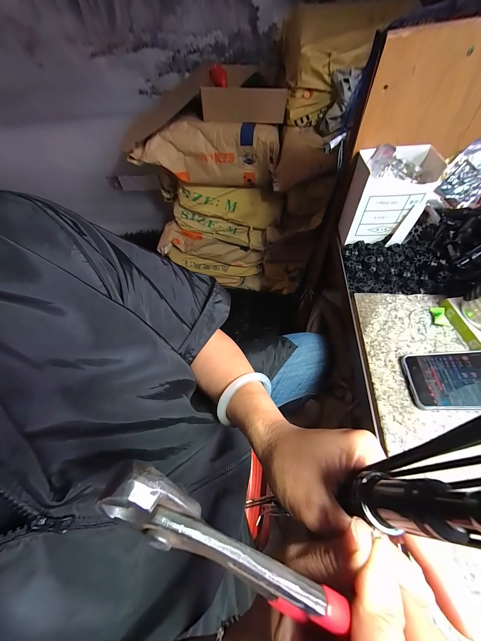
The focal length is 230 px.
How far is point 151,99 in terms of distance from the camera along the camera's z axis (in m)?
1.137

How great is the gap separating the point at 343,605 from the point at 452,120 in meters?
0.606

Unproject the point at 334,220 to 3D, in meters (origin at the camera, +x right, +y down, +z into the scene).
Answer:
(0.237, -0.250, 0.571)

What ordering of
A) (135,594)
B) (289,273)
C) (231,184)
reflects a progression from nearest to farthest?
1. (135,594)
2. (231,184)
3. (289,273)

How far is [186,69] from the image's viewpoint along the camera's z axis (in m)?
1.010

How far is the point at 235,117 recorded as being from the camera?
0.805m

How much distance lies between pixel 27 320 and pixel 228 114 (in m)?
0.943

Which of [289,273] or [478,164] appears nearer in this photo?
[478,164]

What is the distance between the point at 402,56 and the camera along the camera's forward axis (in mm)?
314

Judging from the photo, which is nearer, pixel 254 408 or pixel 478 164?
pixel 254 408

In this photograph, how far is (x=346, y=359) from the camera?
0.802 meters

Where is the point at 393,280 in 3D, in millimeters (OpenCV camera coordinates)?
(284, -74, 422)

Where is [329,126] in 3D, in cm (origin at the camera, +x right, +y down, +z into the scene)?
(28.3, -61.8, 72.3)

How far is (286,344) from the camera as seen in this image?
48.4 centimetres

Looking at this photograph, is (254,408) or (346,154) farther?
(346,154)

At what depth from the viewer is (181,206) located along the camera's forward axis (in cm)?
105.5

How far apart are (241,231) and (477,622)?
114.1 centimetres

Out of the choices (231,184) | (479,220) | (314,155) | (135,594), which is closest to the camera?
(135,594)

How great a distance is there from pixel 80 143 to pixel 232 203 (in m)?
1.154

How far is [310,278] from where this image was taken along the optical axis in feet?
2.700

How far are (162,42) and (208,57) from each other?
0.193 meters

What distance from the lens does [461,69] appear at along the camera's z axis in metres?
0.322

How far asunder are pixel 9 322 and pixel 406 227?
579 millimetres
